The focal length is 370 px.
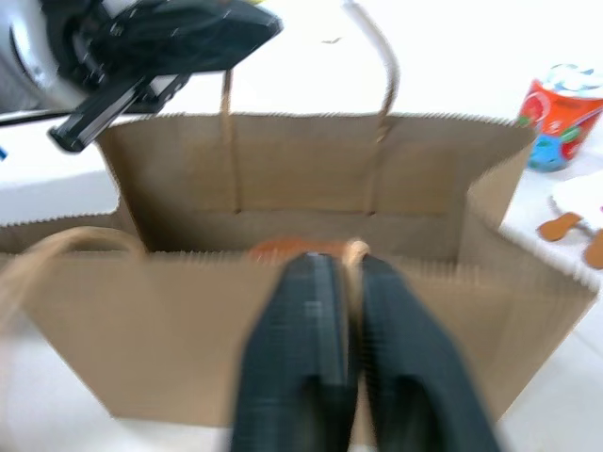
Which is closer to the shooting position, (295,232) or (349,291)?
(349,291)

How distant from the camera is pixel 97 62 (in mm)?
176

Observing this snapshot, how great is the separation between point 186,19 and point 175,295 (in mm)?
115

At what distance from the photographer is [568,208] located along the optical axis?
30.4cm

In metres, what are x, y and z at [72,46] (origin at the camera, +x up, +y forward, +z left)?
(0.083, 0.170, 0.104)

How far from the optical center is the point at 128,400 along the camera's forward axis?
0.587 feet

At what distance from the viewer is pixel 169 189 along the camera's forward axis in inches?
9.40

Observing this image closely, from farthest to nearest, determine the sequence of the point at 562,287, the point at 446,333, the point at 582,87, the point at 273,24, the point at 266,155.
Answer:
the point at 582,87, the point at 266,155, the point at 273,24, the point at 562,287, the point at 446,333

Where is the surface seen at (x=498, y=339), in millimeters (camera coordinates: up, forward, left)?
(-36, 117, -64)

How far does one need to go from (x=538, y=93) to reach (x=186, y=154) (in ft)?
1.043

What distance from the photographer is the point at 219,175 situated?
0.766 feet

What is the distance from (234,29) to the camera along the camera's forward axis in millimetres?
156

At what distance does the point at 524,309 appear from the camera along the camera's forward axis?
0.338 ft

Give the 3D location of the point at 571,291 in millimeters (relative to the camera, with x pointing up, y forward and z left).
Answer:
(-18, 98, -73)

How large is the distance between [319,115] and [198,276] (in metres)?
0.119

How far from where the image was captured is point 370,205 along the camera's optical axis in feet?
0.733

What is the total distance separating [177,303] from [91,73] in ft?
0.432

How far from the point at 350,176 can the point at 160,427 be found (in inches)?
6.79

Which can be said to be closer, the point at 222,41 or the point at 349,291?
the point at 349,291

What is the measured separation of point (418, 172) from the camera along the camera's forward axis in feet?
0.670

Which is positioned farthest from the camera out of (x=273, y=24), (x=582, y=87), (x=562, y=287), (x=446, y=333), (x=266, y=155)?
(x=582, y=87)

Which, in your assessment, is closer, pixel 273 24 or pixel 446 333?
pixel 446 333

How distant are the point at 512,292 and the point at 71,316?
0.474 ft
